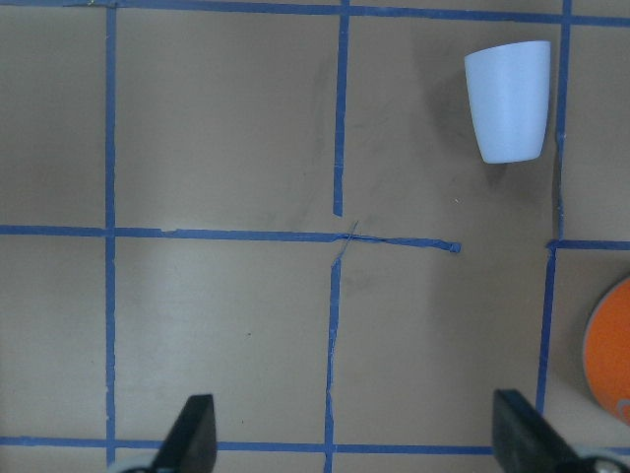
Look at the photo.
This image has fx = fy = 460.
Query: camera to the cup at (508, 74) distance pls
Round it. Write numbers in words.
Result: Forty-two centimetres.
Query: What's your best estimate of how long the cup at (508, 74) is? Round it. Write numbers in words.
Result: Eleven centimetres.
